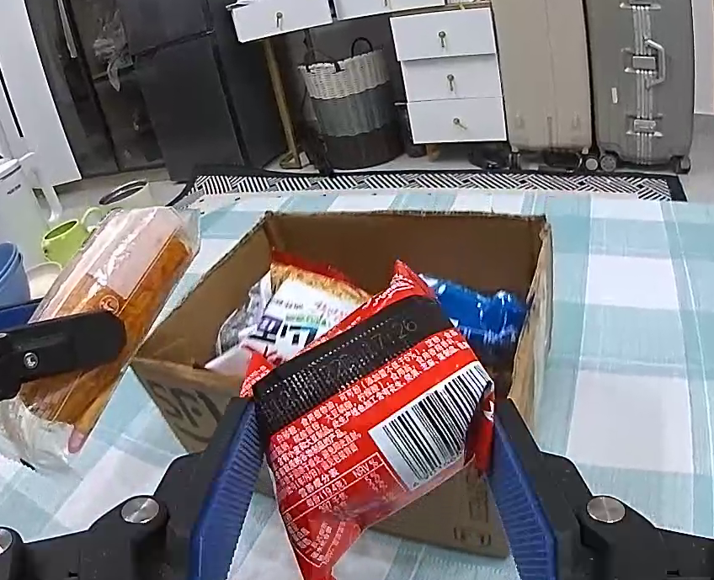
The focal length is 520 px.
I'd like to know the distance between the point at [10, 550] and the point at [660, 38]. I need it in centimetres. Roughly 213.0 centimetres in a straight line.
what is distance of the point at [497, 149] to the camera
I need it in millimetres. 2106 millimetres or so.
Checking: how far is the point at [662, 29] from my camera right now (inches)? 59.5 inches from the camera.
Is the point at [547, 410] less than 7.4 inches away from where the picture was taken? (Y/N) N
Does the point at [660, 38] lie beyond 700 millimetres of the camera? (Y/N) Y
